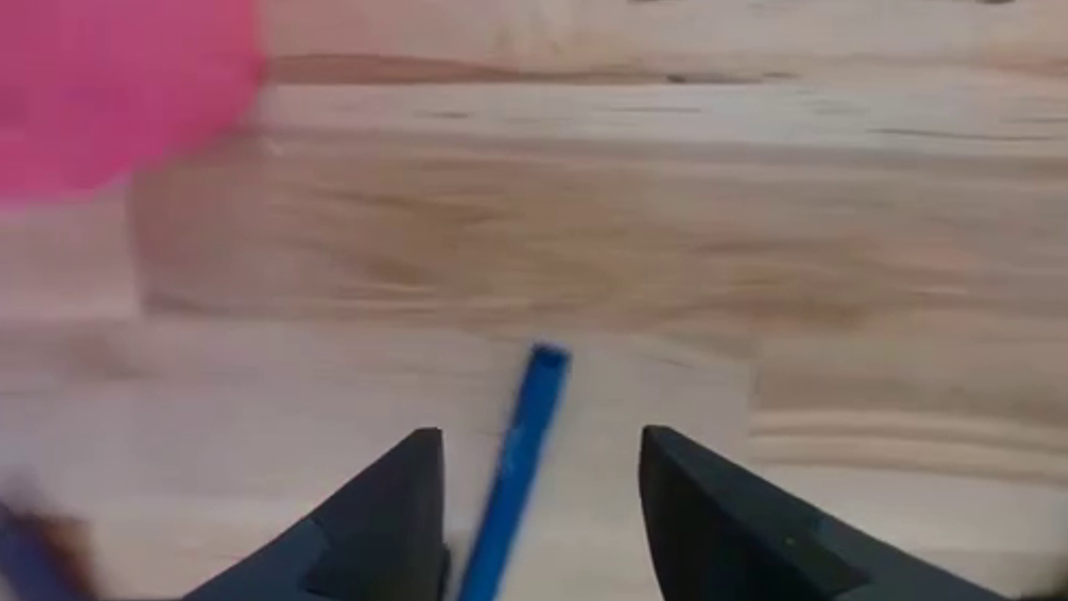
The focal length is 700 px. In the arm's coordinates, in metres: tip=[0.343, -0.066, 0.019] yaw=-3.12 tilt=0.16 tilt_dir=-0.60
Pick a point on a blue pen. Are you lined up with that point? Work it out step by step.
Blue pen: pixel (505, 484)
Where the gripper would land: (555, 396)
Gap right in the image ~ -0.009 m
Gap up in the image ~ -0.019 m
Image right, in the arm's axes = (cos(yaw), sin(yaw)) = (cos(-3.12), sin(-3.12)) = (-1.000, -0.022)
Image up, in the arm's axes = (-sin(yaw), cos(yaw)) = (0.022, -1.000)
Move = gap right * image right + gap up * image up = -0.009 * (-1.000, -0.022) + (-0.019) * (0.022, -1.000) = (0.009, 0.019) m
New position = tip + move = (0.343, -0.066) + (0.009, 0.019) = (0.352, -0.047) m
Length of the move = sqrt(0.009**2 + 0.019**2) = 0.021 m
Lined up (within 0.02 m)? 0.021 >= 0.02, so no
